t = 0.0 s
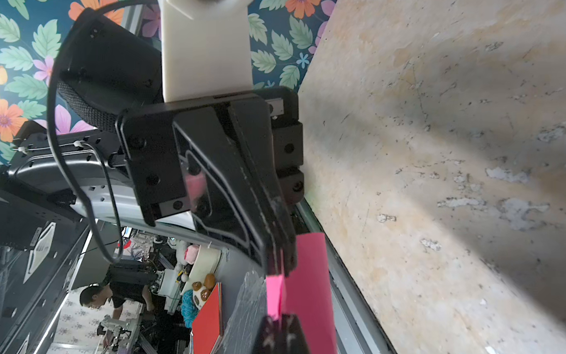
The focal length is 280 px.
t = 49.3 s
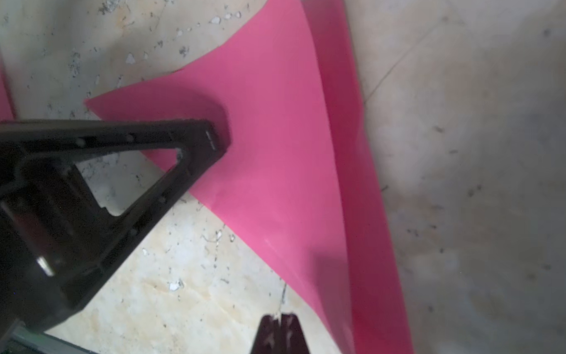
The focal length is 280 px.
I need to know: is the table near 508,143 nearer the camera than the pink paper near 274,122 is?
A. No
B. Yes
B.

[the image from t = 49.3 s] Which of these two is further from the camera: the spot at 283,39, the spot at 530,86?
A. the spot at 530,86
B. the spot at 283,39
B.

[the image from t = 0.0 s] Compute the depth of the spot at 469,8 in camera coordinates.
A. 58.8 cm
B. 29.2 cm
B.

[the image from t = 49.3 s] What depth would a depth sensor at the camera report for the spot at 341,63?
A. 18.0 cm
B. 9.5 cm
B.

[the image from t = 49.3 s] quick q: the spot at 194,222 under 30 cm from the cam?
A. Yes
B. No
A.

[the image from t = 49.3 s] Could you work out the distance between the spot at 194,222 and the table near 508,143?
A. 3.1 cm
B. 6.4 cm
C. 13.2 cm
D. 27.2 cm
C.

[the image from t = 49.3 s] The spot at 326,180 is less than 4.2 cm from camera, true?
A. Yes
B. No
B.

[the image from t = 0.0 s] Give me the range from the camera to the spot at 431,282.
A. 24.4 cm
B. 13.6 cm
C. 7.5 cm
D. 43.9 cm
A.

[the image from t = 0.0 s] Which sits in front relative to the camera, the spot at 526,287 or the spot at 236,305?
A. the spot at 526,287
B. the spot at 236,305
A.

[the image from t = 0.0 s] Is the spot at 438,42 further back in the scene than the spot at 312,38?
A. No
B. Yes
A.

